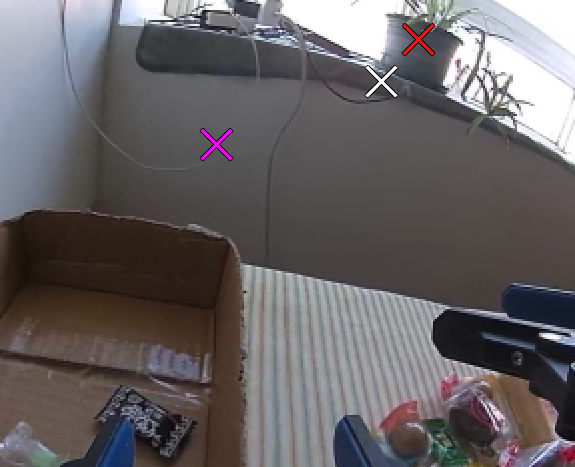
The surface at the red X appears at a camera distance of 0.624m.
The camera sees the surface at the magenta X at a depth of 0.647m.
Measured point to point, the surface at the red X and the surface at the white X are 0.117m apart.
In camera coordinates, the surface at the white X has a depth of 0.622m.
